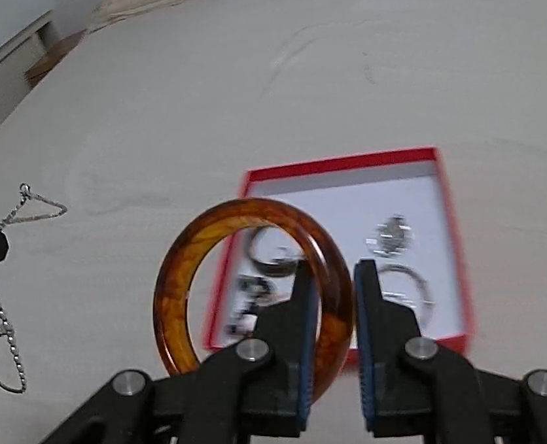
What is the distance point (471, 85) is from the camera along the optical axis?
1.587ft

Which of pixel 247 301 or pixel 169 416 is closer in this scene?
pixel 169 416

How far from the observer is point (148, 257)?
438 mm

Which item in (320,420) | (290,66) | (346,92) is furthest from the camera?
(290,66)

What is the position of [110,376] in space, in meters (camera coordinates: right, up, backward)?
(-0.160, -0.152, -0.346)

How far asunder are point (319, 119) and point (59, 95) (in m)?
0.821

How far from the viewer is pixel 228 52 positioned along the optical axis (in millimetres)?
787

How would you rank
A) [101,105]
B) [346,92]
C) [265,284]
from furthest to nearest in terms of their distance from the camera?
1. [101,105]
2. [346,92]
3. [265,284]

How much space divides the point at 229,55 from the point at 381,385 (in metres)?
0.799

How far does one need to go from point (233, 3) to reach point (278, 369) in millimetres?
1197

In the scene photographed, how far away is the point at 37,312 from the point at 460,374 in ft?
1.628

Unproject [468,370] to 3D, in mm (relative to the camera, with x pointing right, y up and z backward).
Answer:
(38, -32, -71)

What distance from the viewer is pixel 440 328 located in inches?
11.15

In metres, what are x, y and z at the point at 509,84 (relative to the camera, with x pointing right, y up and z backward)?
(0.322, 0.184, -0.460)

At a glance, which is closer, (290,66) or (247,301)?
(247,301)

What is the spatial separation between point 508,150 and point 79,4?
2.201 meters

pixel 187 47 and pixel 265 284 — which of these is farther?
pixel 187 47

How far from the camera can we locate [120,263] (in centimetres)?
44.5

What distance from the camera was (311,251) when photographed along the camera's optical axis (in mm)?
117

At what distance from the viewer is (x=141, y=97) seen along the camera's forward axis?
0.754 m

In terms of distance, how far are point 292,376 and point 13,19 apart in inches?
88.33

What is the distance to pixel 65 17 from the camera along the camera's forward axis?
182.7 cm

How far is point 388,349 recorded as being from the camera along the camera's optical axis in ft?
0.273
